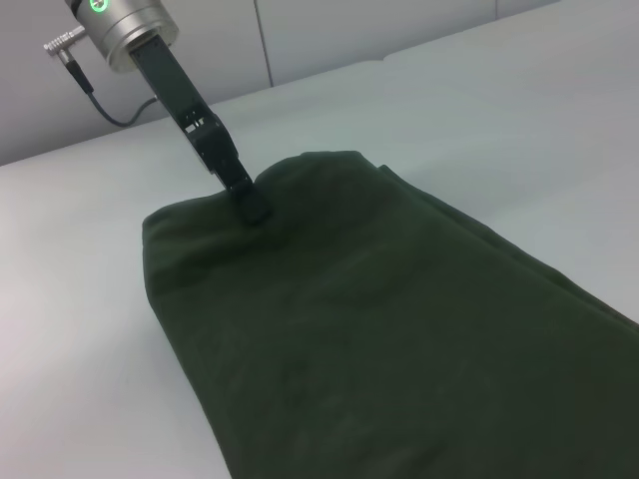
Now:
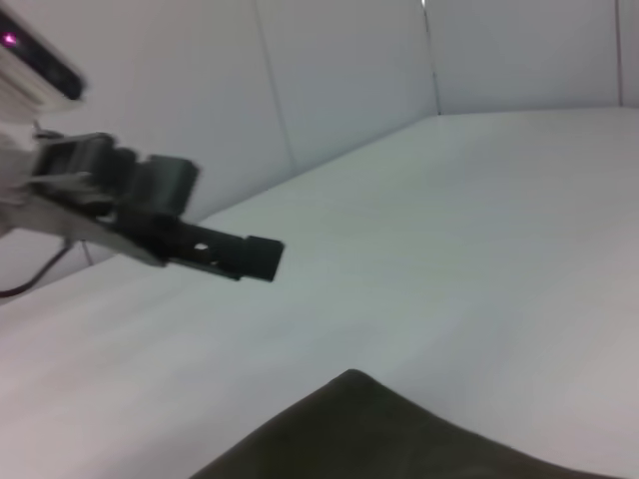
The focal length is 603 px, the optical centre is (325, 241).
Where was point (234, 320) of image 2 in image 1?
[415, 170]
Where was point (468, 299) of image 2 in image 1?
out of view
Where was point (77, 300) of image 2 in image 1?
[258, 120]
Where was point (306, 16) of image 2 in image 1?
out of view
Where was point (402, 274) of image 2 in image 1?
[618, 153]
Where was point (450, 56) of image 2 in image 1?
out of view
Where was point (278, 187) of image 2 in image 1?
[472, 30]
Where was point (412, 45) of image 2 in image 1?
out of view
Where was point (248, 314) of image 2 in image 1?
[431, 166]
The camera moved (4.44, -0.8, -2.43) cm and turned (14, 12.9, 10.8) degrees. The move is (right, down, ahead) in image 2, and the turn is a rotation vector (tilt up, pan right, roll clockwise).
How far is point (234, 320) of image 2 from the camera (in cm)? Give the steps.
Same point in image 1: (415, 170)
Lens distortion: small
With the camera's turn undone = (415, 170) rotated by (-14, -12.9, -10.8) degrees = (278, 315)
Shift in x = 278 - 234 = 44 px
Pixels from centre = 278 - 325 = -47 px
Depth = (focal length * move right - pixels from centre * move ahead) / shift = (603 * 4.44 - (-47) * (-2.43)) / 44 = (2677.32 - 114.21) / 44 = 2563.11 / 44 = 58.3 cm
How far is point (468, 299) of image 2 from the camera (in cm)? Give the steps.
Same point in image 1: out of view, so can't triangulate
Depth by eye ~ 51.8 cm
